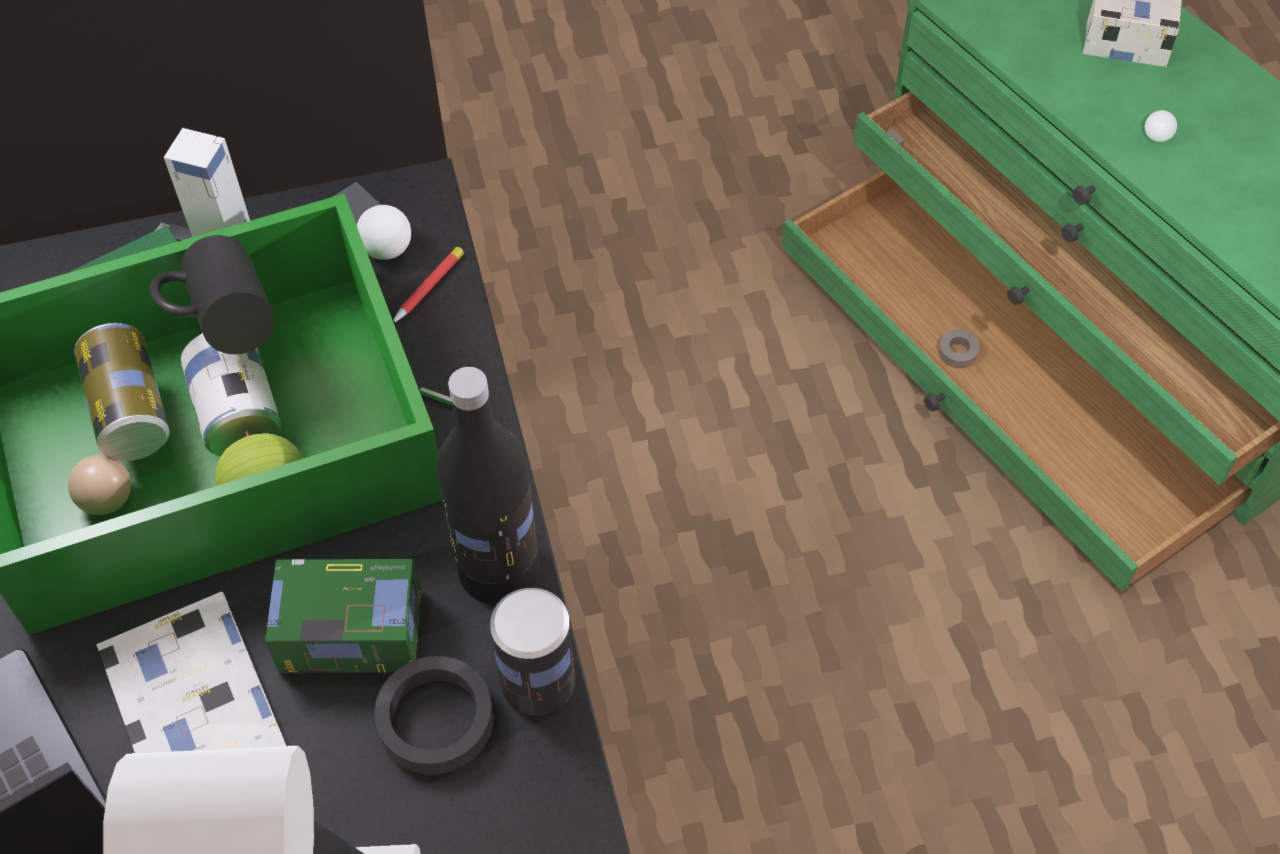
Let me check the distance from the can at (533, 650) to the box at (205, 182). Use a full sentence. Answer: Measured in 3D, the distance from the can at (533, 650) to the box at (205, 182) is 0.58m.
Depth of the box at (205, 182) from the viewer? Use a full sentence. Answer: By my estimate, the box at (205, 182) is 1.64m from the camera.
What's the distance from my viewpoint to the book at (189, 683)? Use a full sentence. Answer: The range from the camera to the book at (189, 683) is 1.51m.
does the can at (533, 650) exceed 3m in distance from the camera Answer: Nope
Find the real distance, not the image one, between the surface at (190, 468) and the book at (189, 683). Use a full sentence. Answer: A string stretched from the surface at (190, 468) to the book at (189, 683) would measure 0.23m.
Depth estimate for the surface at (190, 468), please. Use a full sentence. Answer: Looking through the camera, the surface at (190, 468) is about 1.65m away.
